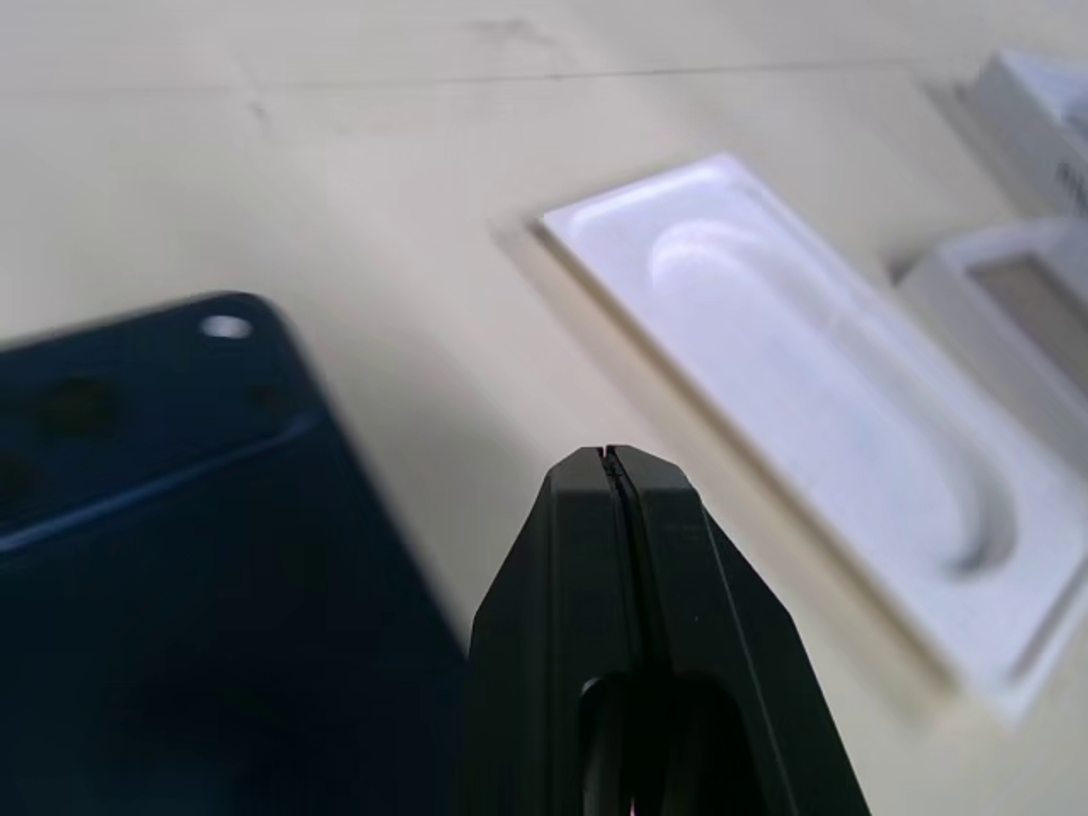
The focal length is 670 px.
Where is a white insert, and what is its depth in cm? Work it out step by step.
Pixel: (935, 492)
Endpoints: (645, 182), (1068, 631)
Span in pixels = sqrt((1068 - 645)^2 + (631 - 182)^2) = 617 px
Physical span ≈ 18.2 cm
Depth = focal length * physical span / span in pixels = 670 * 18.2 / 617 = 19.8 cm
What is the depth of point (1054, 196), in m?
0.30
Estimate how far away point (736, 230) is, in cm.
22.8
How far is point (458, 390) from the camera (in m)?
0.17
